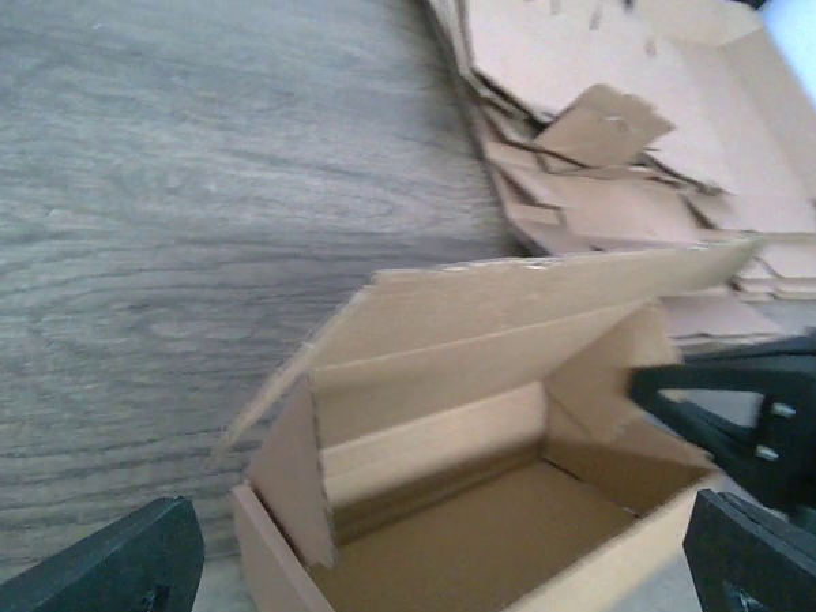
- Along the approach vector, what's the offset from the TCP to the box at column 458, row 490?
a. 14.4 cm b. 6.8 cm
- a
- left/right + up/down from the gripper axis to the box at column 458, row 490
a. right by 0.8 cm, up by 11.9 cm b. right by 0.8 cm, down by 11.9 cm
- b
